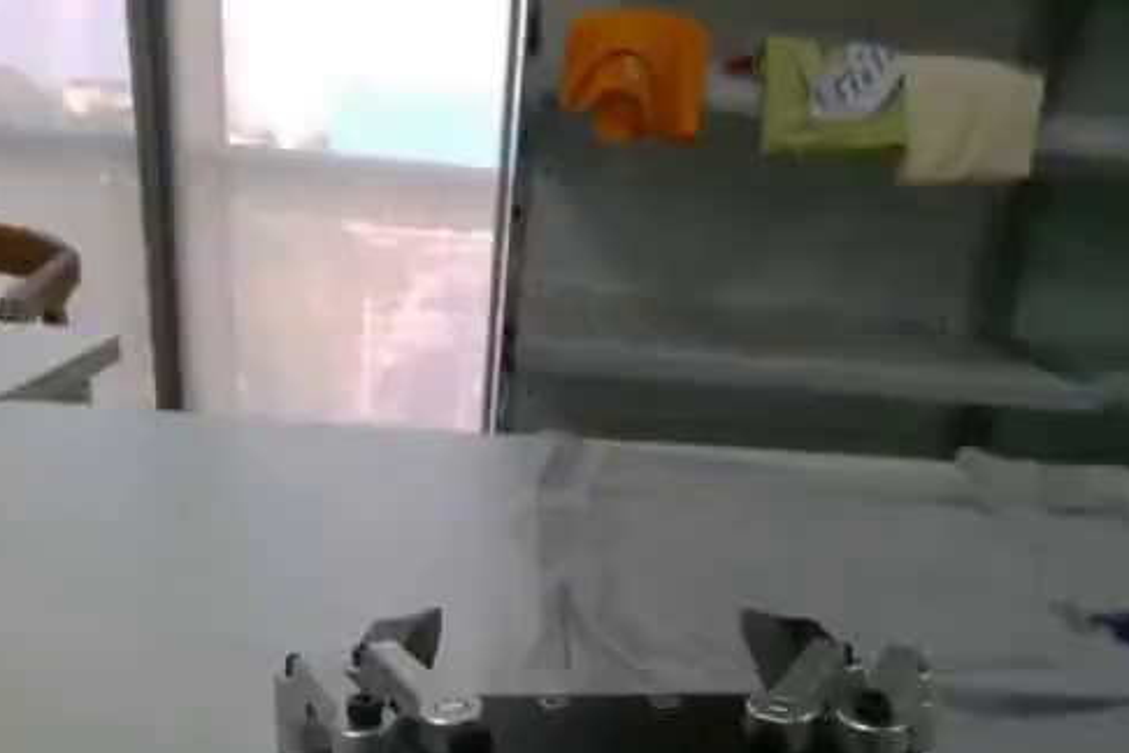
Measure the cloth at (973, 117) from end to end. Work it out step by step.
Physical span ~ 15.2 cm
Edges: (973, 59), (973, 180)
Span in the image = 180 - 59 = 121 px
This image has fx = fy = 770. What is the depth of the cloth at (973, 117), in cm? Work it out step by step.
Depth = focal length * physical span / span in the image = 770 * 15.2 / 121 = 96.7 cm
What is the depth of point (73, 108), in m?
1.48
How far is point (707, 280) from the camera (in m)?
1.42
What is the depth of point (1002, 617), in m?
0.37
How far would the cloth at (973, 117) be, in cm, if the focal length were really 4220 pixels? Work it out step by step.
Depth = focal length * physical span / span in the image = 4220 * 15.2 / 121 = 530.1 cm
